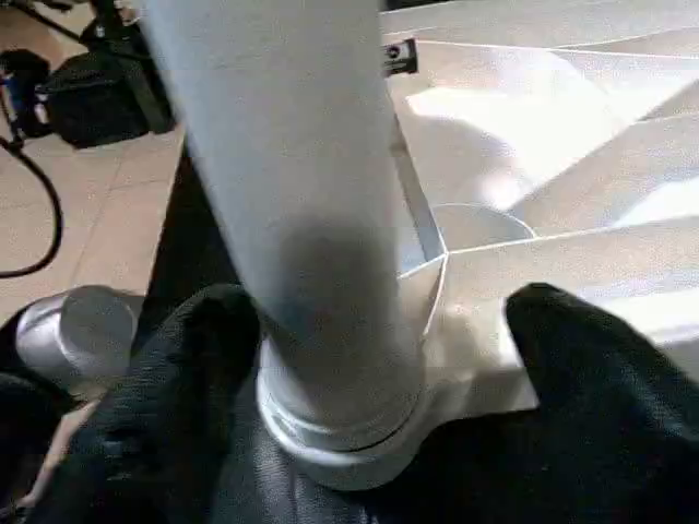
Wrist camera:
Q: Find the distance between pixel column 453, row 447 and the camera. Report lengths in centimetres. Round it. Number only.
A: 15
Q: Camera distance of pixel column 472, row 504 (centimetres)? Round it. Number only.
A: 14
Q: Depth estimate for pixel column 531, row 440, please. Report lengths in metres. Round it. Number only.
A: 0.15
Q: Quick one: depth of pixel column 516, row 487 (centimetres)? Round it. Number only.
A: 14
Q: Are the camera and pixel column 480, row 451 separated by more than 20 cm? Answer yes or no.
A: No
